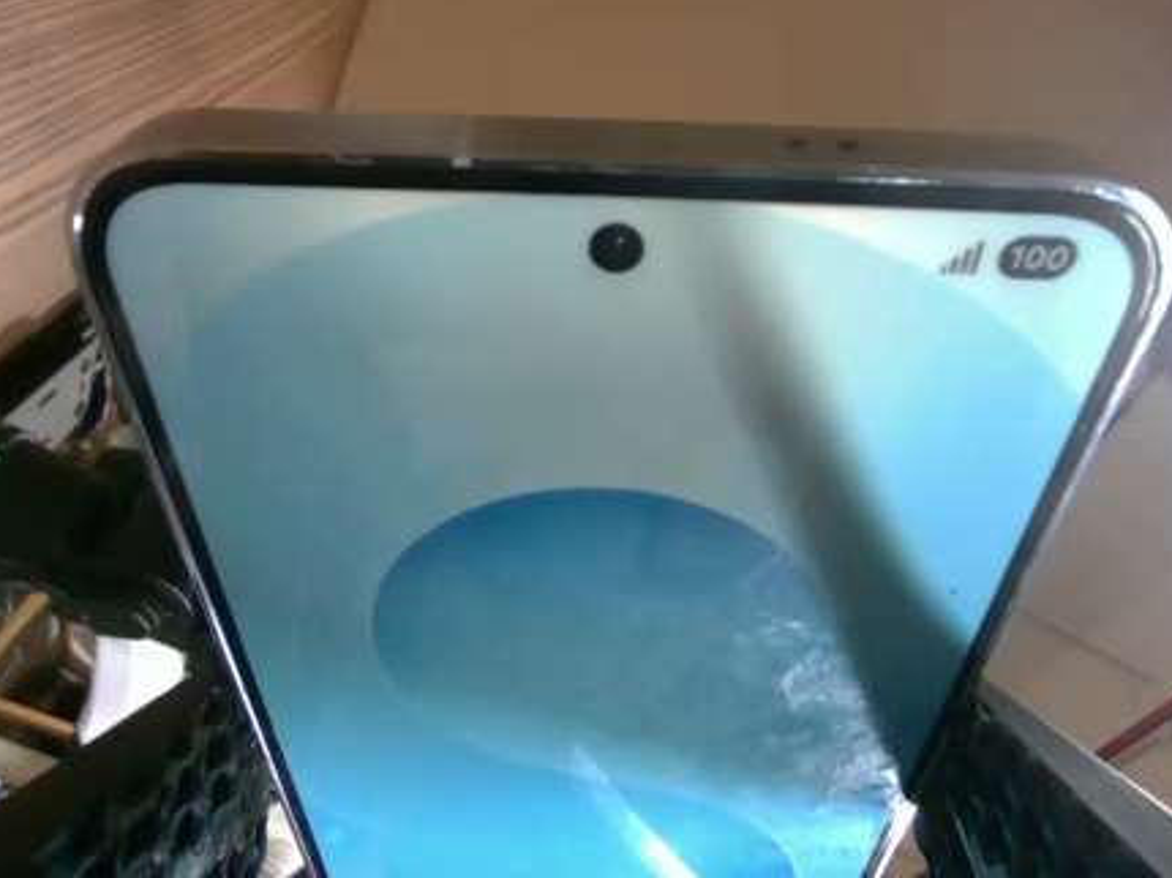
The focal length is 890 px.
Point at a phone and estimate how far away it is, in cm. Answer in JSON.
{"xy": [617, 402], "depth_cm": 6.5}
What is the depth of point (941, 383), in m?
0.064
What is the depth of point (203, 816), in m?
0.081
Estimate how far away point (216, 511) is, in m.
0.072
